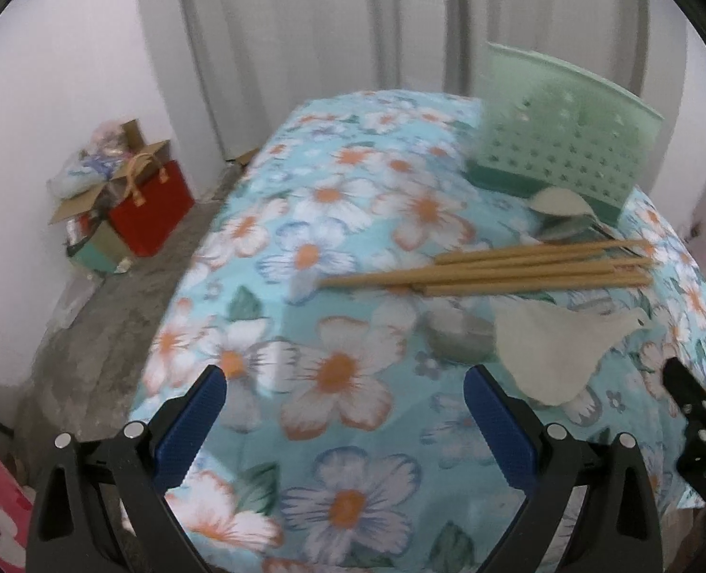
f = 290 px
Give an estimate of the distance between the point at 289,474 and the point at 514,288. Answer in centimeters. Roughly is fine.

17 cm

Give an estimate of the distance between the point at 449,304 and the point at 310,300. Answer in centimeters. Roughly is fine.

8 cm

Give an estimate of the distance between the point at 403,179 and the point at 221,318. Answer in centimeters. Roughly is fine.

17 cm

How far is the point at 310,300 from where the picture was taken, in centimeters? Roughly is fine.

17 cm

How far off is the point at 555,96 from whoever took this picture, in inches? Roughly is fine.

6 in

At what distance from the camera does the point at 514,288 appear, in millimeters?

170 mm

